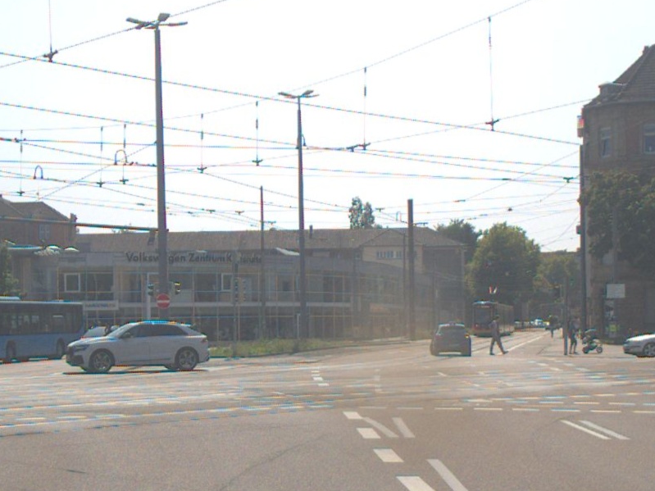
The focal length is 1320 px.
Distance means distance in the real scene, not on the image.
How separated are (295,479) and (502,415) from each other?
914 cm

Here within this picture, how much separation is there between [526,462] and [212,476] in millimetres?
3942

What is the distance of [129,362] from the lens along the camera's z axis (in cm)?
4466

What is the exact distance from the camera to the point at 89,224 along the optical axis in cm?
5633

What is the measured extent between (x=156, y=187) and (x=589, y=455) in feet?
134

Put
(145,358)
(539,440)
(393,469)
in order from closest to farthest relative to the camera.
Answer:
(393,469) → (539,440) → (145,358)

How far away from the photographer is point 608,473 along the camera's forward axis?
1444 centimetres

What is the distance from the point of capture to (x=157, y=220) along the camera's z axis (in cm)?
5572

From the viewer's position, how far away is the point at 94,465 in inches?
585

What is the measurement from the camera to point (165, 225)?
55.8 metres

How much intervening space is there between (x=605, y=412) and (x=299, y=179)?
182ft

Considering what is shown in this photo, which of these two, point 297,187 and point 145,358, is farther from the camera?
point 297,187

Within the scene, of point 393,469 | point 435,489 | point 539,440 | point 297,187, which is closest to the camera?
point 435,489

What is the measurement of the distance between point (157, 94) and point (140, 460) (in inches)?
1649

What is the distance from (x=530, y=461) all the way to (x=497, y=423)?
203 inches

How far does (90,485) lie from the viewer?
12954 mm

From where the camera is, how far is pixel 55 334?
67704 millimetres

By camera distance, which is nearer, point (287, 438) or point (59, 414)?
point (287, 438)

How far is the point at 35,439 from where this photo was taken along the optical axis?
17670mm

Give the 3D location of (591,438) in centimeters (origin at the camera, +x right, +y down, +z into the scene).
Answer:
(372, 259, 1877)

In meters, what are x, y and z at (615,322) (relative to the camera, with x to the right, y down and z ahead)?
(16.35, 4.21, 76.28)

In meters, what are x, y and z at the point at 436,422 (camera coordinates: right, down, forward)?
(1.71, 2.66, 20.84)

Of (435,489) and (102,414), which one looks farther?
(102,414)
